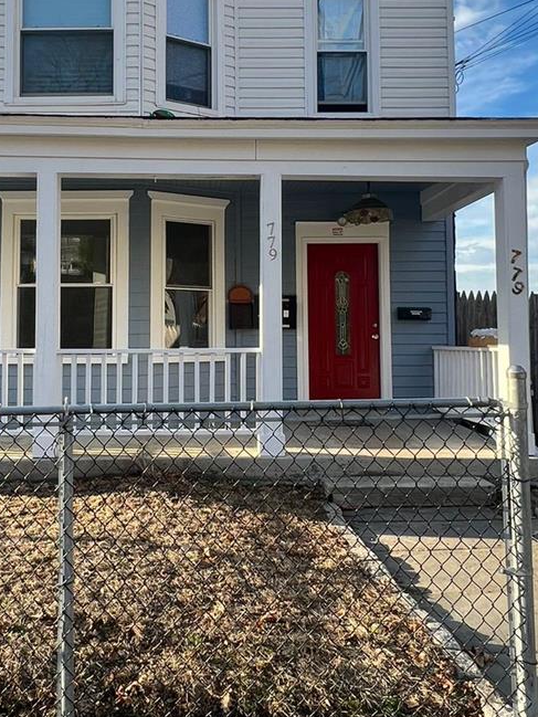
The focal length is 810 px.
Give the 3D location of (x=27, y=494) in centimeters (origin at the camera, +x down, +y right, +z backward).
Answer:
(112, -203, -670)

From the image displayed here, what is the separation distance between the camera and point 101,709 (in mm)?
3131

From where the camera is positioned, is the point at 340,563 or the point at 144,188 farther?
the point at 144,188

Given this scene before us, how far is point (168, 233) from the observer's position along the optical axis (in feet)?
32.3

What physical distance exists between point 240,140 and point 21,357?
3.18 meters

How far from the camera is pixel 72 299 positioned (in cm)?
963

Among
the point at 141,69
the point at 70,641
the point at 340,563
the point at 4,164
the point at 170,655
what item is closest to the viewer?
the point at 70,641

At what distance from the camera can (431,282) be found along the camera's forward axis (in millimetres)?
10593

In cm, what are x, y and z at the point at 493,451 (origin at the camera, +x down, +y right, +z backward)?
(88, 217, -822)

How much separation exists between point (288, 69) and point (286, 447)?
16.5ft

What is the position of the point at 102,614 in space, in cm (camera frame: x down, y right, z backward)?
(121, -80, -388)

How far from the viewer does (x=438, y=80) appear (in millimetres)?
10484

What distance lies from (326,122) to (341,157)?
416 mm

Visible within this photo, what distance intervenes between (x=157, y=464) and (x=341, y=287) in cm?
395

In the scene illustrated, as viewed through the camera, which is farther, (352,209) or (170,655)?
(352,209)

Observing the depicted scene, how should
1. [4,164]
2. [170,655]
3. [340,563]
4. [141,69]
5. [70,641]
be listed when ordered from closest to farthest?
1. [70,641]
2. [170,655]
3. [340,563]
4. [4,164]
5. [141,69]

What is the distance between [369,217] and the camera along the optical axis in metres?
9.58

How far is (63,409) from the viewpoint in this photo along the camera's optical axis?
2.89 meters

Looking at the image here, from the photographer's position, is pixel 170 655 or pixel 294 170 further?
pixel 294 170

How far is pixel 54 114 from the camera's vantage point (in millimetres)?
8433

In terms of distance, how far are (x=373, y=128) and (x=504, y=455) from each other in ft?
18.5

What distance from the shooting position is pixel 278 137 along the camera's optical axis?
8.12m

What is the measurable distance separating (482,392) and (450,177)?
8.58 ft
